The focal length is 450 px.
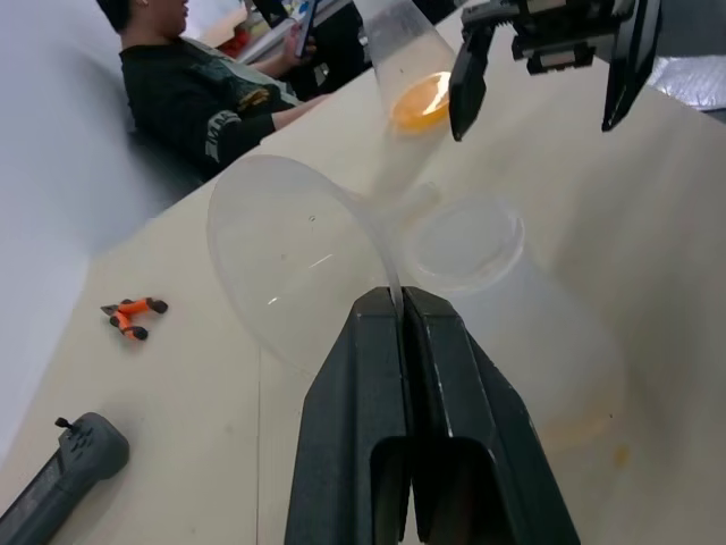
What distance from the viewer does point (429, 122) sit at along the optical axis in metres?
0.499

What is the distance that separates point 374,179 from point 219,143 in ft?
1.780

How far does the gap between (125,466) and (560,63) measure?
1.535 ft

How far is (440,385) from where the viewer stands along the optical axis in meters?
0.063

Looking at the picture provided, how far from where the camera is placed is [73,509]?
38.6 centimetres

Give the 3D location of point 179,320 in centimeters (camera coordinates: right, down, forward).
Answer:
(-20.6, 5.4, 50.4)

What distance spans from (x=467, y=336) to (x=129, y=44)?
119.1cm

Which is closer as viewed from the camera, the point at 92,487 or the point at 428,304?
the point at 428,304

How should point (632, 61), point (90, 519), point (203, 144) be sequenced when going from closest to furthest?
point (632, 61), point (90, 519), point (203, 144)

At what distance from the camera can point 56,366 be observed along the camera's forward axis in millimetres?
594

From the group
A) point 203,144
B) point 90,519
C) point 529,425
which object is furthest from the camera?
point 203,144

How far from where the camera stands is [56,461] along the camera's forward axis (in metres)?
0.391

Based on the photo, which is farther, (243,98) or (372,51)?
(243,98)

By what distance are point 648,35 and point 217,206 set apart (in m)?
0.229

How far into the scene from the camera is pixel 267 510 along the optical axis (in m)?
0.299

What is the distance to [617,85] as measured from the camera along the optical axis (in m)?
0.222

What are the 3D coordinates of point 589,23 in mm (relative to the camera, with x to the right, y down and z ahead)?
(129, -141, 248)

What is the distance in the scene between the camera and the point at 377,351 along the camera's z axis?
0.222 feet

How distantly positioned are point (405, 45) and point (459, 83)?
251 mm

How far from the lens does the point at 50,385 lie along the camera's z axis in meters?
0.565

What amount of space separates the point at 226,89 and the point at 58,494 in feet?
2.946

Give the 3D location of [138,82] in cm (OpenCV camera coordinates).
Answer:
(-47.4, -40.7, 94.2)

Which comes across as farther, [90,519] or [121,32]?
[121,32]
